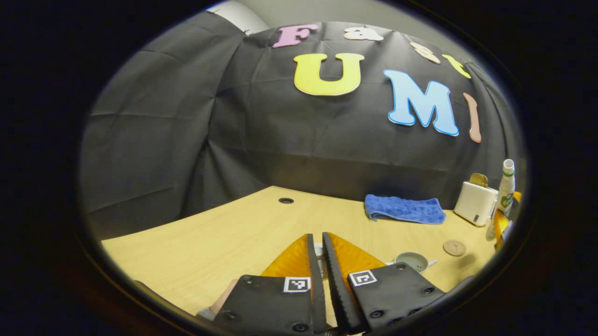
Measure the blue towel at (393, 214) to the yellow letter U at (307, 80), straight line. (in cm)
Approximately 73.2 centimeters

